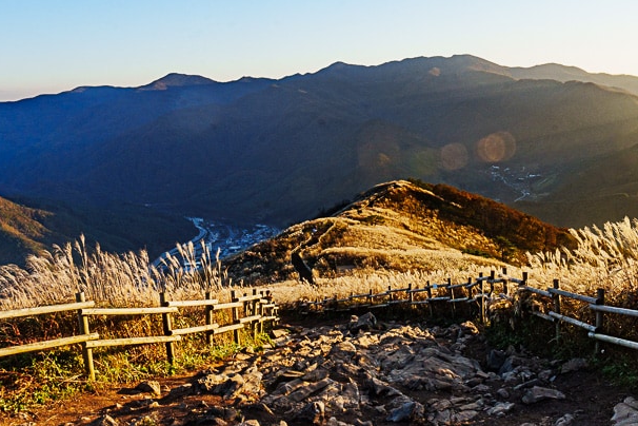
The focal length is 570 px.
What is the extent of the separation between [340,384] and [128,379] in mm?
2891

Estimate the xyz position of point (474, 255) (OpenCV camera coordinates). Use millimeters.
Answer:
(9127, 2511, 33094)

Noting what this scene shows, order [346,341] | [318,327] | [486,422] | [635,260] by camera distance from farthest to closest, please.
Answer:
[318,327], [346,341], [635,260], [486,422]

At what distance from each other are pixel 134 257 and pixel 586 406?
7859mm

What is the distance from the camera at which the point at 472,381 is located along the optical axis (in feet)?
25.3

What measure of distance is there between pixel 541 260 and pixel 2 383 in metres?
15.3

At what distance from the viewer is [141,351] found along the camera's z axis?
875 cm

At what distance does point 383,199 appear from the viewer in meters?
44.8

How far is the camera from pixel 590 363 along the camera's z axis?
729 centimetres

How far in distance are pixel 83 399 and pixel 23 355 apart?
120cm

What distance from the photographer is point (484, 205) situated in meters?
44.9

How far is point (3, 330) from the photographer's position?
7978 millimetres

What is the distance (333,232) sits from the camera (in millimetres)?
35128

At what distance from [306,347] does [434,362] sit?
103 inches

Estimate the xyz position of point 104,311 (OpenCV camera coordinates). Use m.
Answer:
(-2.81, 1.30, 7.93)

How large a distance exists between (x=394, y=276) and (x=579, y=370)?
42.4 ft

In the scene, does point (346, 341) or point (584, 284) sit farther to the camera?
point (346, 341)

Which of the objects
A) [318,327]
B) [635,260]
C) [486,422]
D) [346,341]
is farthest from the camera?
[318,327]

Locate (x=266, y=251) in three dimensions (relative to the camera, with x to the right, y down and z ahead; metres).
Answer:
(-3.02, 2.28, 34.76)

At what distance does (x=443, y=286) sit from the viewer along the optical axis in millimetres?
13973

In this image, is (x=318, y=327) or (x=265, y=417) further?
(x=318, y=327)

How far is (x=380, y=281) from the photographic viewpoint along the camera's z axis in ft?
60.5

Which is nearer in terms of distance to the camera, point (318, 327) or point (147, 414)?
point (147, 414)
